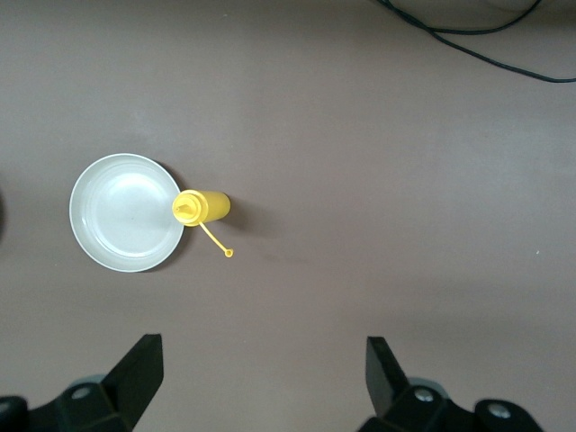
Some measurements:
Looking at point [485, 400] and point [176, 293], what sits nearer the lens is point [485, 400].
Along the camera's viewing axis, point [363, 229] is 0.58 meters out.
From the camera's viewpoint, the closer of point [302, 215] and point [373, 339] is point [373, 339].
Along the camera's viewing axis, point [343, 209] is 0.58 meters out.
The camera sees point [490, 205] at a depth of 0.57 meters.
